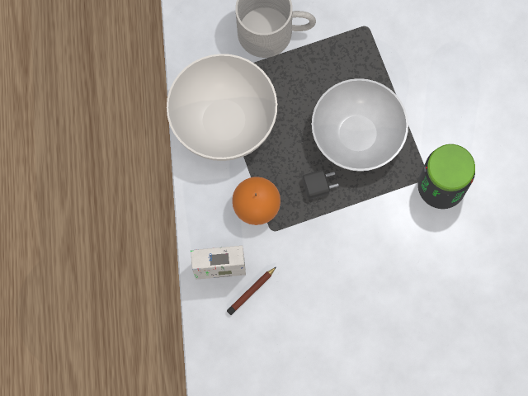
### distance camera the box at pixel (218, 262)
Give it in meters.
1.73 metres.

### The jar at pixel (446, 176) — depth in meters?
1.73 metres.

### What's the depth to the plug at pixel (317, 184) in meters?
1.82 metres.

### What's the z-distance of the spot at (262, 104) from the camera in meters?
1.85 metres.

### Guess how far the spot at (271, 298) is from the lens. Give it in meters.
1.80 metres.

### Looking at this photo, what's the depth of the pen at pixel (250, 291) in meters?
1.79 metres.

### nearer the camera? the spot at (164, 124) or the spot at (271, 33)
The spot at (271, 33).

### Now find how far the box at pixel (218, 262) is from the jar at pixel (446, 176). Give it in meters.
0.35 metres.

